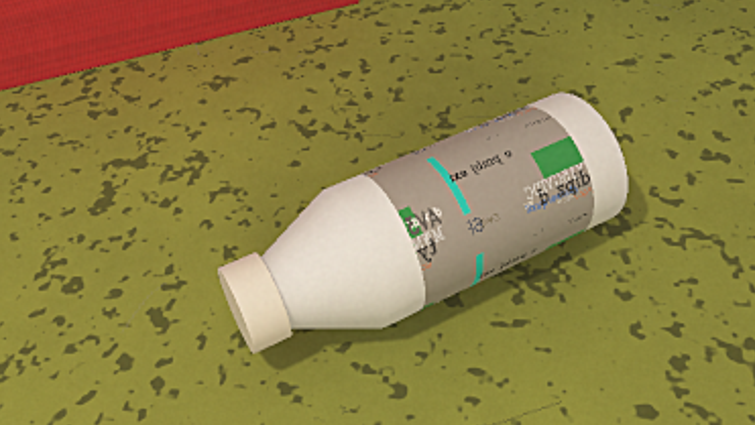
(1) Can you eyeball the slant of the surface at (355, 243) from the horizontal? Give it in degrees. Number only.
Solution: 37
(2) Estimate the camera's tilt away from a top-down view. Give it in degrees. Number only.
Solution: 46
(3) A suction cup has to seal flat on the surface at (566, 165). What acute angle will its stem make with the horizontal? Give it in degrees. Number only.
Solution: 47
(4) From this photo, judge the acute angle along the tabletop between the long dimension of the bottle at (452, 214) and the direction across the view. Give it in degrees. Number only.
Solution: 29
